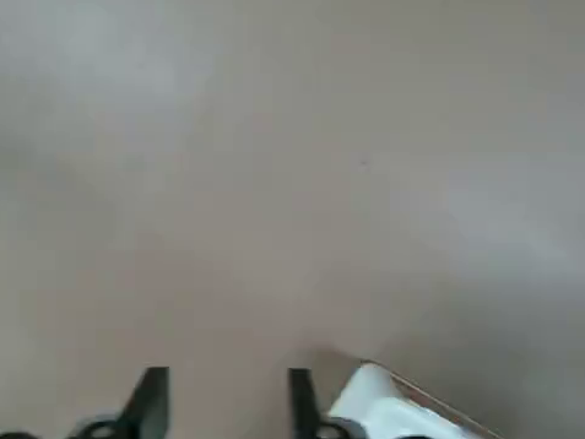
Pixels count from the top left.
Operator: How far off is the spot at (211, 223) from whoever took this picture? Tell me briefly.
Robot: Depth: 52.1 cm.
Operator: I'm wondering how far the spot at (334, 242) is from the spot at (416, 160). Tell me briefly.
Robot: ~12.3 cm
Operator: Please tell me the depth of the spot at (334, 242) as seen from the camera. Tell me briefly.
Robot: Maybe 52.6 cm.
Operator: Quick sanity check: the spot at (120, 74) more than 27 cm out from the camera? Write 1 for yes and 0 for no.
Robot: 1
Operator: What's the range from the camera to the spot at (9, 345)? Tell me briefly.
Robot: 53.0 cm, roughly.
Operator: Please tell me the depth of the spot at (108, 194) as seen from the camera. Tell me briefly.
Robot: Roughly 51.5 cm.
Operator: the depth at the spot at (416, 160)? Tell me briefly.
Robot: 51.9 cm from the camera.
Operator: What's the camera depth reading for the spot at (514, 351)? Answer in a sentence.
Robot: The camera is 54.3 cm from the spot at (514, 351).
